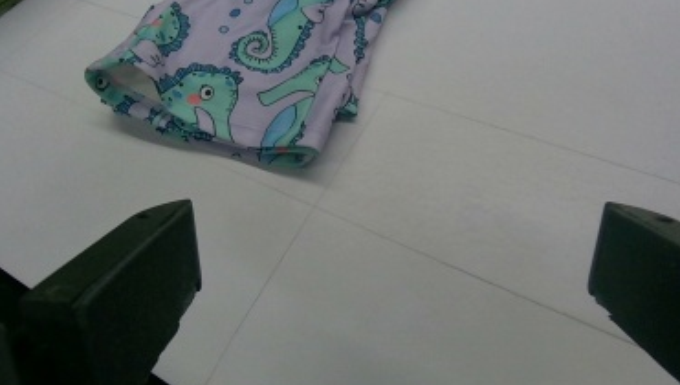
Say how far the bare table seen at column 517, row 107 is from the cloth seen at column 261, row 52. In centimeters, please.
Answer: 16.9 centimeters
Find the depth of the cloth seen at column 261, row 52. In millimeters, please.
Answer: 267 millimeters
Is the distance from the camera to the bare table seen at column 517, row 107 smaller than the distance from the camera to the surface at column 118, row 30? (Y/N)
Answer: Y
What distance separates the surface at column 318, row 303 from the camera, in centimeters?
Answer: 19.6 centimeters
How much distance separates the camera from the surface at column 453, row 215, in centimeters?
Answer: 20.9 centimeters
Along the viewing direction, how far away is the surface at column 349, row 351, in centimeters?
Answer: 18.2 centimeters
